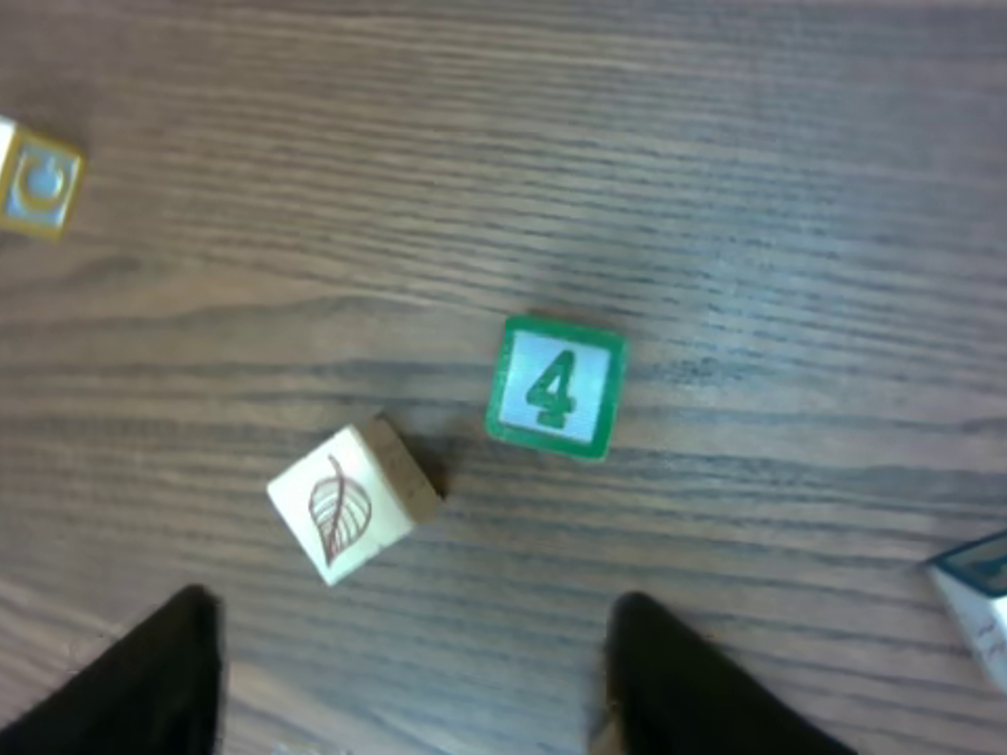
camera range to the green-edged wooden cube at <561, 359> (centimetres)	15.8
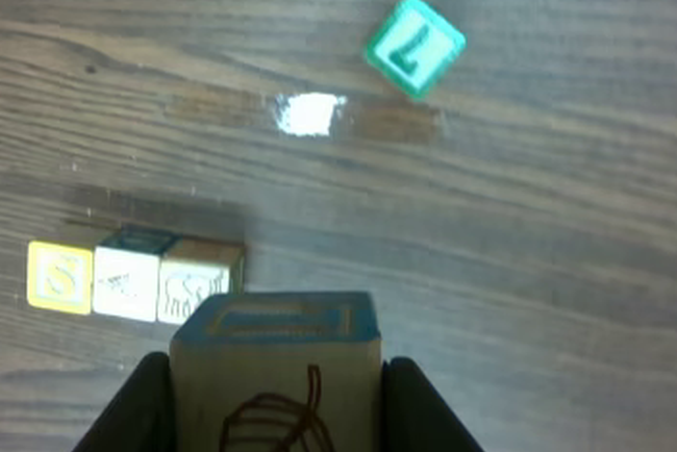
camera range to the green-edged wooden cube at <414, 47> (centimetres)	23.6
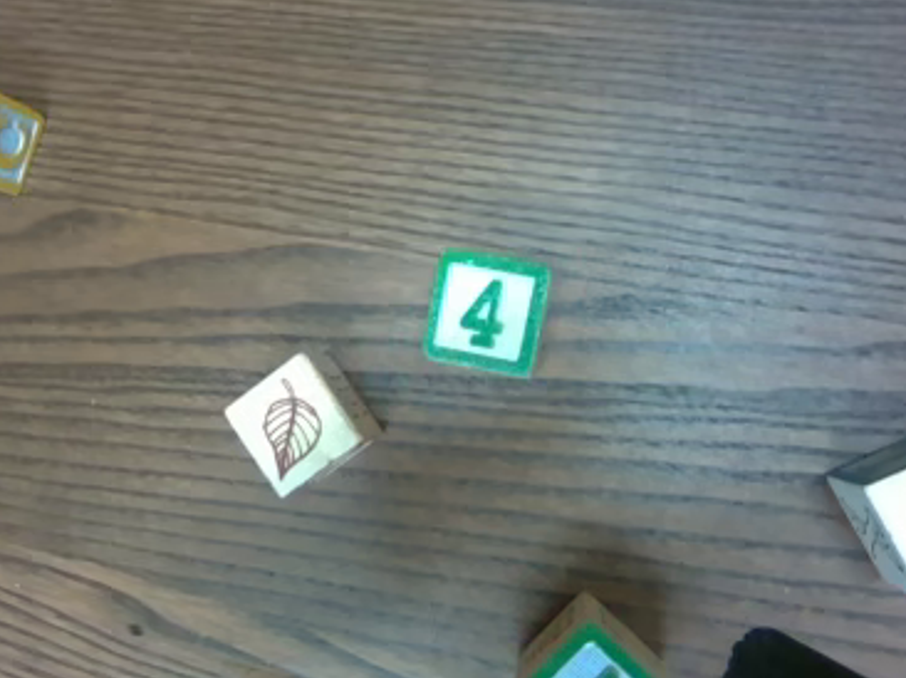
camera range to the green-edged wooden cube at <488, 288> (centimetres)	21.0
